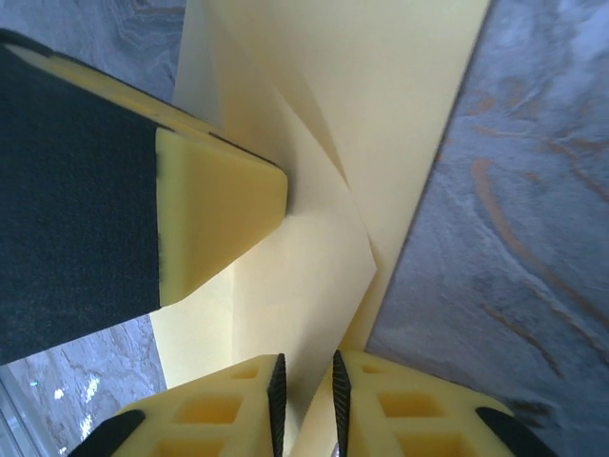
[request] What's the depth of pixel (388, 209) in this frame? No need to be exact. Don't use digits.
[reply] eighty-six millimetres
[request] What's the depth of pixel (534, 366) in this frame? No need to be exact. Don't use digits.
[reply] seventy-two millimetres
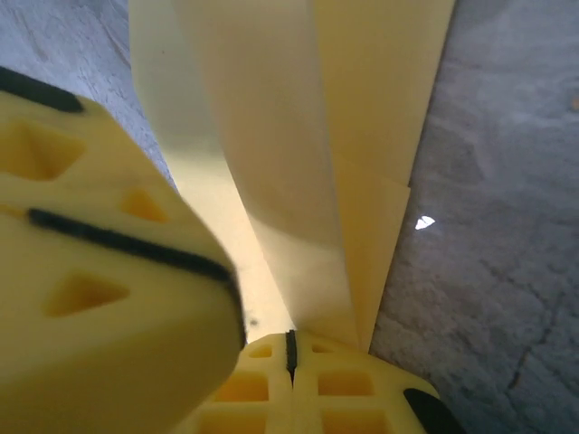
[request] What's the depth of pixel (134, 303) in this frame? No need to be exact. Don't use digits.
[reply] thirty-four millimetres
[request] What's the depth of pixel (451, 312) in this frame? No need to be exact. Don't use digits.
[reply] sixty-one millimetres
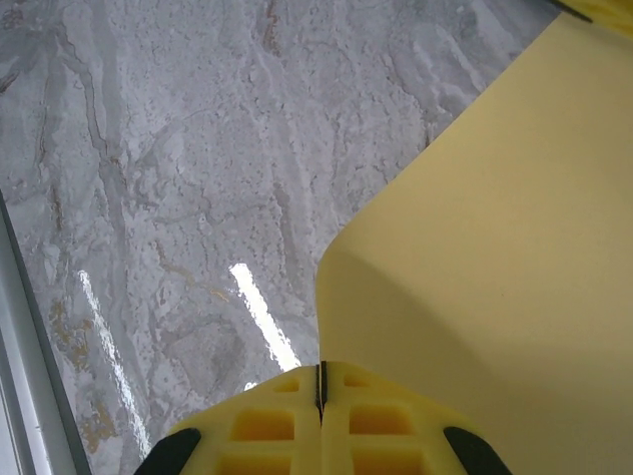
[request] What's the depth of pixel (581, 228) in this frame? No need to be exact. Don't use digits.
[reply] one hundred seven millimetres
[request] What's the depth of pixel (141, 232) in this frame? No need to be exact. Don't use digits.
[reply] one hundred seventy-five millimetres
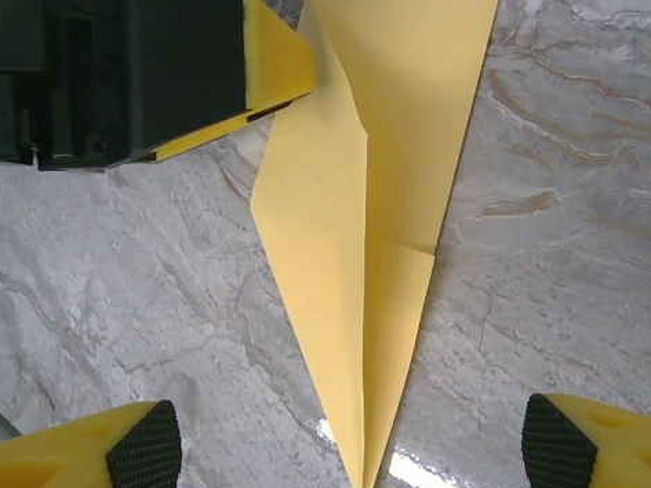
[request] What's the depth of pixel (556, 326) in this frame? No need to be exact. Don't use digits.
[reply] one hundred sixty-four millimetres
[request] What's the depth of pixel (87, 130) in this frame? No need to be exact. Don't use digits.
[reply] one hundred fifty-seven millimetres
